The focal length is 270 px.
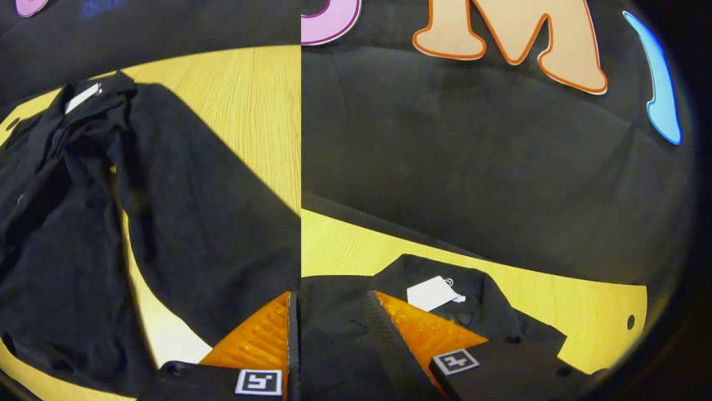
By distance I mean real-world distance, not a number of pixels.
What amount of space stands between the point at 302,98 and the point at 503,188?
1.258ft

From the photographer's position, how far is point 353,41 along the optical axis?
0.350m

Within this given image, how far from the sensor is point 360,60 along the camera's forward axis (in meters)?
0.366

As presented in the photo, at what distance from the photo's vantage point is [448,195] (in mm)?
458

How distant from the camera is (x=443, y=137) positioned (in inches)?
16.30

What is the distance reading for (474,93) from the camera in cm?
37.3

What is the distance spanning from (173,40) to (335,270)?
0.547 m

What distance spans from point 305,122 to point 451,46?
27.7cm

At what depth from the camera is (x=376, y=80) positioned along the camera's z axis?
0.380 m

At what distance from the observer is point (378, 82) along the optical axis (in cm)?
38.1

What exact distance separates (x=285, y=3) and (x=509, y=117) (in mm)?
411

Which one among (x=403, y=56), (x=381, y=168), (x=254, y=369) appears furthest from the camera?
(x=381, y=168)

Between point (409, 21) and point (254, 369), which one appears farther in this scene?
point (409, 21)

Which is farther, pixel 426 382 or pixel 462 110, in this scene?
pixel 462 110

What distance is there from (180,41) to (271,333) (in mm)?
562

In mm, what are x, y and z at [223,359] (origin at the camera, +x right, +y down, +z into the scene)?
(-40, 61, 68)

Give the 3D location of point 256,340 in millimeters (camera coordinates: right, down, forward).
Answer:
(-35, 61, 86)

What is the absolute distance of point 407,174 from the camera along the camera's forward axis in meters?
0.449

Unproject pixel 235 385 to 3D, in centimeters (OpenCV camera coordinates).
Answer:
(-2.8, 5.6, 5.0)

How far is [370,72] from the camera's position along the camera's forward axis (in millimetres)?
374

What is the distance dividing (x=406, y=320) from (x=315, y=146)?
0.375 m

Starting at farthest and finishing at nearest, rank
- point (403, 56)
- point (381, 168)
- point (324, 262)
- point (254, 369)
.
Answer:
1. point (381, 168)
2. point (403, 56)
3. point (324, 262)
4. point (254, 369)

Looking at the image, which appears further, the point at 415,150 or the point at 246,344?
the point at 415,150
